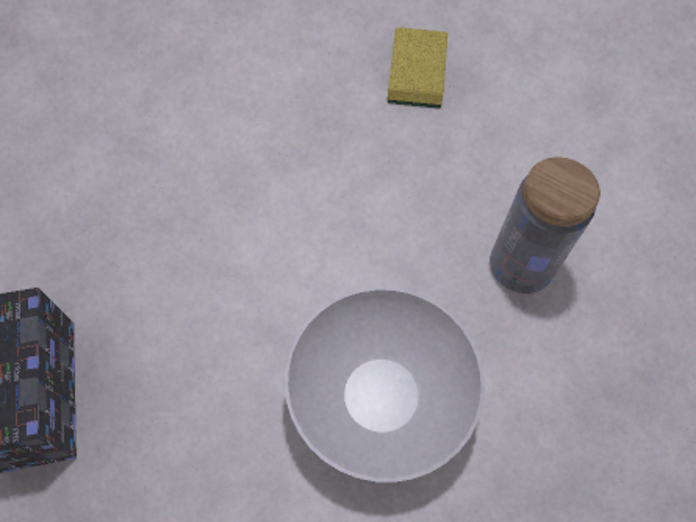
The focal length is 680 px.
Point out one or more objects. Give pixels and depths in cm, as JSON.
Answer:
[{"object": "jar", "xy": [543, 224], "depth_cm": 55.5}, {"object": "bowl", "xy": [383, 385], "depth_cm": 62.7}, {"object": "sponge", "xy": [418, 67], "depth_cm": 76.5}]

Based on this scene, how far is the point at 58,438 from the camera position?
56.6 centimetres

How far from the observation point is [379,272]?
0.681 m

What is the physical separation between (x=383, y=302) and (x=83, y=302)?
0.292 m

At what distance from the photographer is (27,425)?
52.7cm

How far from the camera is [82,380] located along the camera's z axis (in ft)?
2.071

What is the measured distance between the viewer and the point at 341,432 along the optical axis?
0.603 m

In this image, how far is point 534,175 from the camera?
556 mm

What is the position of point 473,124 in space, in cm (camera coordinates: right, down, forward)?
(14.1, -15.4, 76.3)

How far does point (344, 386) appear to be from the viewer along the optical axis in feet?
2.053

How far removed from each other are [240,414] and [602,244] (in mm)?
399

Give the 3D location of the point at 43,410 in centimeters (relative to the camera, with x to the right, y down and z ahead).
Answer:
(-24.1, 11.8, 54.3)

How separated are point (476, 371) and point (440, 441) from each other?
0.222ft

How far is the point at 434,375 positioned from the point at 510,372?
0.074m

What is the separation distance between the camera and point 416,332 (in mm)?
632

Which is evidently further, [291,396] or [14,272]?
[14,272]
